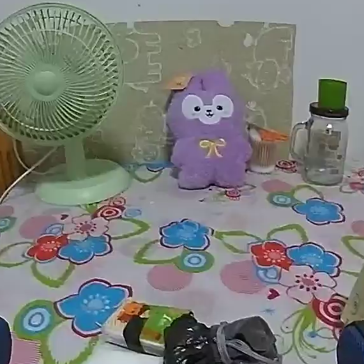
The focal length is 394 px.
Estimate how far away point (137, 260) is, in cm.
48.5
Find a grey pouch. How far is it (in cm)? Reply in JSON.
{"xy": [248, 337], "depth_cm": 29.8}
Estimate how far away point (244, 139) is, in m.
0.68
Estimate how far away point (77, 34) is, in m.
0.49
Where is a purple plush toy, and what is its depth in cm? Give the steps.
Location: (210, 129)
Edges: (170, 135), (246, 126)
Size in pixels = √((246 − 170)² + (135 − 126)²) = 77 px
Actual size ≈ 13.2 cm
Depth = focal length × actual size ÷ size in pixels = 394 × 13.2 ÷ 77 = 67.5 cm
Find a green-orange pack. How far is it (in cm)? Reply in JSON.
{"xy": [146, 321], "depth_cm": 34.4}
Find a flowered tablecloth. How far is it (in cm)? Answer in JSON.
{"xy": [220, 244], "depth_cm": 50.9}
